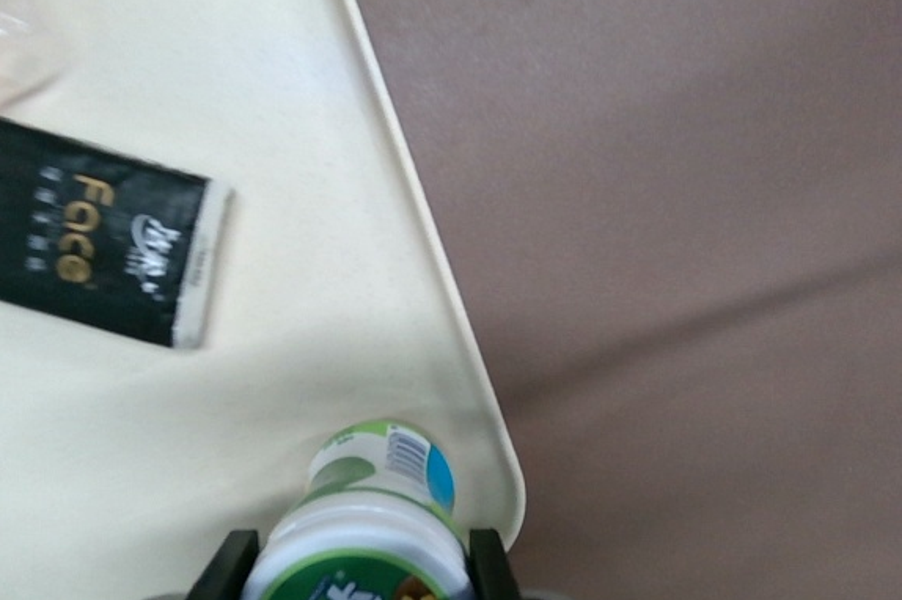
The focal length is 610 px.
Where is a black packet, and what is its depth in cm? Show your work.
Pixel: (82, 233)
Edges: (62, 315), (109, 151)
Span in pixels = sqrt((109 - 62)^2 + (315 - 151)^2) = 171 px
True span ≈ 5.1 cm
Distance = focal length * true span / span in pixels = 610 * 5.1 / 171 = 18.2 cm
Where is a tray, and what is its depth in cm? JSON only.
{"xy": [82, 462], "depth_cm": 22.1}
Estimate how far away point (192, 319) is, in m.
0.193
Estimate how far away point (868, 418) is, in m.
0.211
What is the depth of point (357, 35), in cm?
19.0
